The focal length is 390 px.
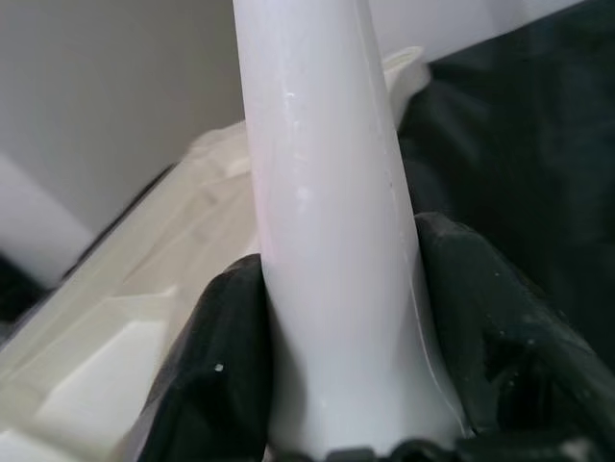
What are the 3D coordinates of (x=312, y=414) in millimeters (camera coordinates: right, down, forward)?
(1, 34, 70)

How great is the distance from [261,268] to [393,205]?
30mm

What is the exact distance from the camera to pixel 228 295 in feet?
0.23

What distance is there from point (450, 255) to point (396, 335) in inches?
0.68

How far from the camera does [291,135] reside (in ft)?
0.25

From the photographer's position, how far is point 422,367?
0.07 m

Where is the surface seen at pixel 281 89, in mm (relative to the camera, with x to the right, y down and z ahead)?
(-6, -28, 79)

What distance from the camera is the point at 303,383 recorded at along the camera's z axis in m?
0.07

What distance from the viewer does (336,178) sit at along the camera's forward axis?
7.4 centimetres

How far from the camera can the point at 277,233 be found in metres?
0.08

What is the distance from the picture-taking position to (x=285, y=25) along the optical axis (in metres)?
0.08

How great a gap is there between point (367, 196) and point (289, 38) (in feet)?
0.12

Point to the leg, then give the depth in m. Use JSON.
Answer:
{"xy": [327, 192], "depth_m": 0.074}

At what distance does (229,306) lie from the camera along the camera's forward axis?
6.9 cm
